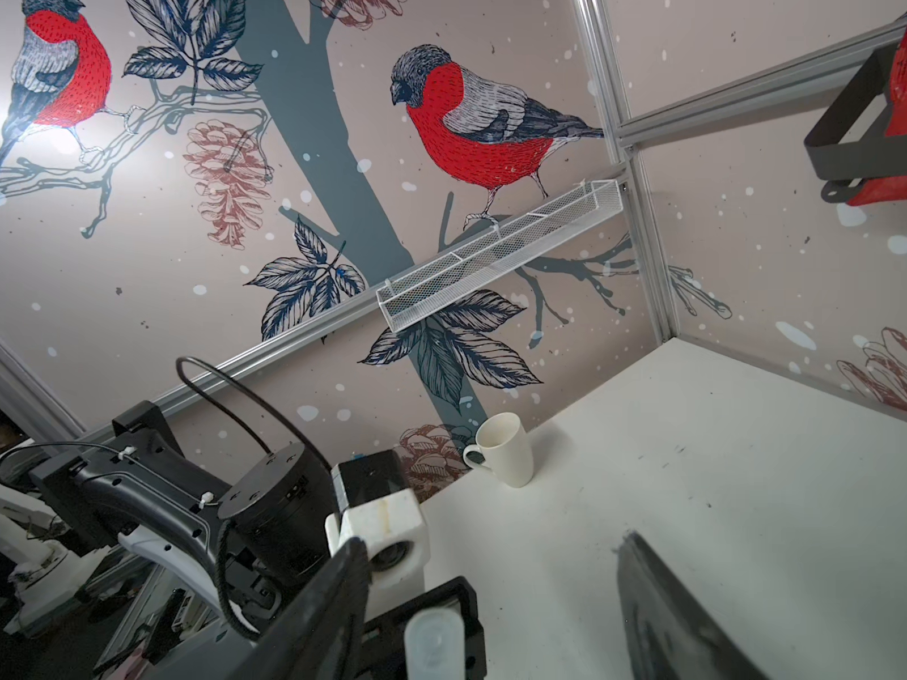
- Tell me whether the translucent whitish tube cap is above or below the gripper axis in the wrist view, and how far. (Unit: cm) A rough figure will do. Return JSON. Count down as positive.
- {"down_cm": 2}
- The translucent whitish tube cap, relative to the gripper: left side or right side? Return JSON.
- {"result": "left"}
